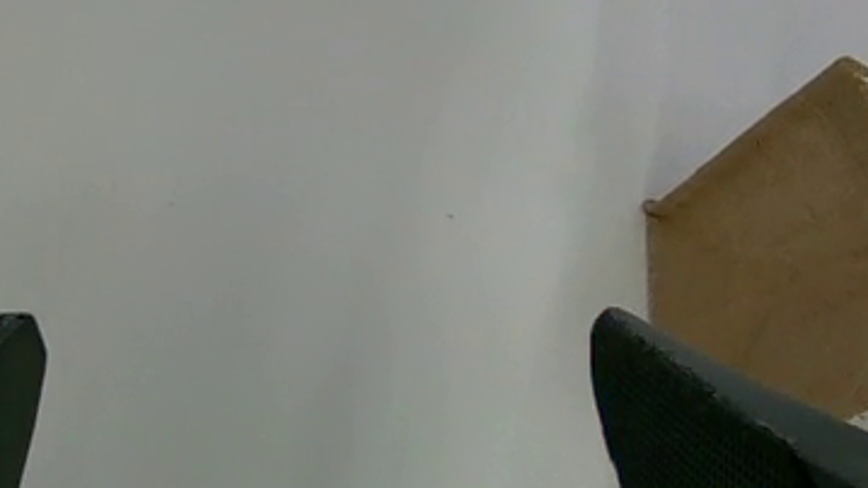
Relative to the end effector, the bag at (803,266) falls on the right.
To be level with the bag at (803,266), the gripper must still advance 144 mm.
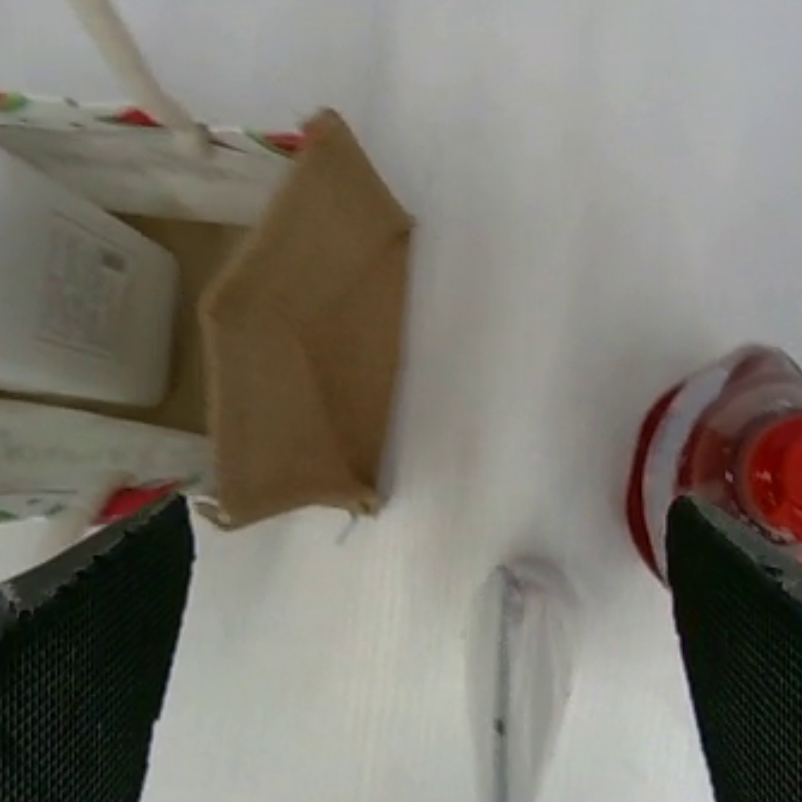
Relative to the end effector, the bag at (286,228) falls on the left.
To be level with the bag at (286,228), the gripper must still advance 145 mm.
